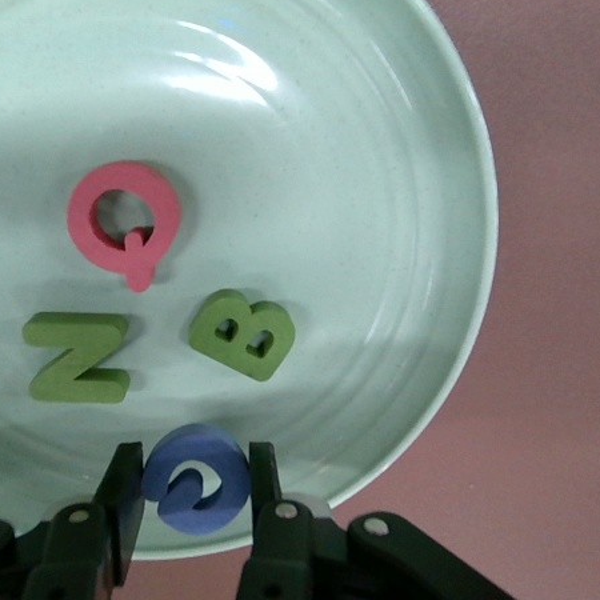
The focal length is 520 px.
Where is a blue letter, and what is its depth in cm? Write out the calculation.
Pixel: (194, 480)
Edge pixels: (165, 435), (230, 522)
Apparent size = sqrt((230 - 165)**2 + (522 - 435)**2) = 109 px
Real size ~ 3.2 cm
Distance from the camera = focal length * real size / apparent size = 520 * 3.2 / 109 = 15.3 cm
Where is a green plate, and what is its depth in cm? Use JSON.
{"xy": [384, 120], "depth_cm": 14.2}
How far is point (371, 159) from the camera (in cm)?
14.9
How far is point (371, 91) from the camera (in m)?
0.140
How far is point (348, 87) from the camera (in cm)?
14.1
